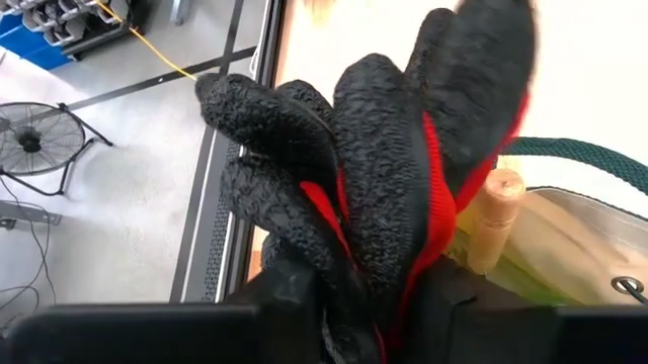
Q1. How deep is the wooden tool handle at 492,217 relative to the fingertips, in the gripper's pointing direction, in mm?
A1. 30 millimeters.

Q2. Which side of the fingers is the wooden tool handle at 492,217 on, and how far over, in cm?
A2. 6.0 centimeters to the right.

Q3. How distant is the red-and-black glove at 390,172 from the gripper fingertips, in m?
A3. 0.041 meters.

